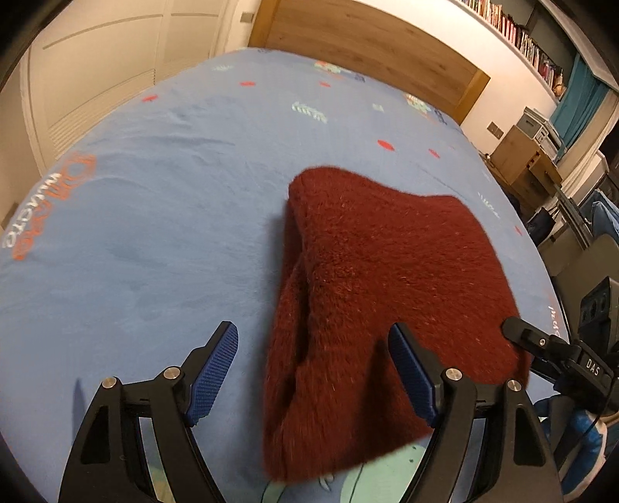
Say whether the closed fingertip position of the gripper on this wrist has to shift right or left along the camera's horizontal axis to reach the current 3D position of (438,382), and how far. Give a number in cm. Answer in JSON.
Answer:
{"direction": "right", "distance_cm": 4.7}

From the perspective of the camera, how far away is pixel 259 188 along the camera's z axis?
27.8 centimetres

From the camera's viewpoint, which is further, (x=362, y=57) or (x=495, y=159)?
(x=495, y=159)

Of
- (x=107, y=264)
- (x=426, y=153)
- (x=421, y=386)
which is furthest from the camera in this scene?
(x=426, y=153)

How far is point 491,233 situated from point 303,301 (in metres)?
0.548

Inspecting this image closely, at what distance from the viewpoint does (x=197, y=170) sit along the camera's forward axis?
26.7cm

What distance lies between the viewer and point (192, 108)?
1.191ft

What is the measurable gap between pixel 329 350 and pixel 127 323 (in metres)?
0.162

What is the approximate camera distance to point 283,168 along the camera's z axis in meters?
0.318

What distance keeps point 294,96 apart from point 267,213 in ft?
1.576

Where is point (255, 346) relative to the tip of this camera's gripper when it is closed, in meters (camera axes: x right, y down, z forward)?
(-0.043, 0.033, 0.046)

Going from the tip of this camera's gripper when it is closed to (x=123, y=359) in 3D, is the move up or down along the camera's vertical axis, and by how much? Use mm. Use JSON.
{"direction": "down", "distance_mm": 43}

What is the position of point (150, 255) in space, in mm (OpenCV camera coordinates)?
(-150, -5, 188)

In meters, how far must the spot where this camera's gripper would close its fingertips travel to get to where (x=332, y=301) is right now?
0.028

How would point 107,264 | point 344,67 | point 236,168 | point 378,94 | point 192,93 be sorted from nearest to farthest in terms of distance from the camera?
1. point 107,264
2. point 236,168
3. point 192,93
4. point 378,94
5. point 344,67

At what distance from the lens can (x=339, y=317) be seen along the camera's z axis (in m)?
0.145

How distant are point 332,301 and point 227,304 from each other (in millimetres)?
91

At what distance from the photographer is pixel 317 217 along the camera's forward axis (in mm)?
197

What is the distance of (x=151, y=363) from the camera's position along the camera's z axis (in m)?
0.141

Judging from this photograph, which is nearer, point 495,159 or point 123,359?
point 123,359

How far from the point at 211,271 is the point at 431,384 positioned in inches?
7.43

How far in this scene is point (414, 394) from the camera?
0.262 feet

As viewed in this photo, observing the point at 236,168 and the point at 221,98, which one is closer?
the point at 236,168

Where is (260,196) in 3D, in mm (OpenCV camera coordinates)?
(-58, -75, 271)

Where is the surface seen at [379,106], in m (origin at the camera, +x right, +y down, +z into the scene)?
(0.265, -0.585, 0.747)

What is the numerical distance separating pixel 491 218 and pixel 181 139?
29.42 inches

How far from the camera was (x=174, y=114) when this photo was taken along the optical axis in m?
0.336
